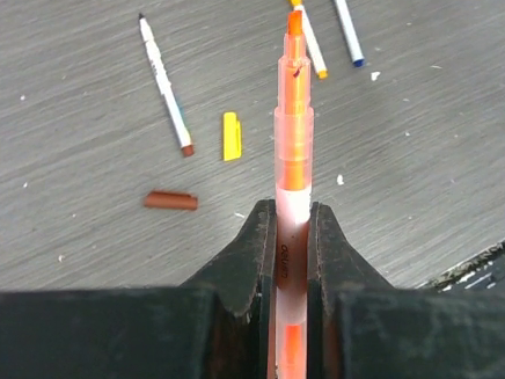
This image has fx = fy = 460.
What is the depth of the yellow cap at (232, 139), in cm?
39.3
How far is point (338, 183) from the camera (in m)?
0.405
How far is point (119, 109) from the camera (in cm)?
38.4
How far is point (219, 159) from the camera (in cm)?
39.0
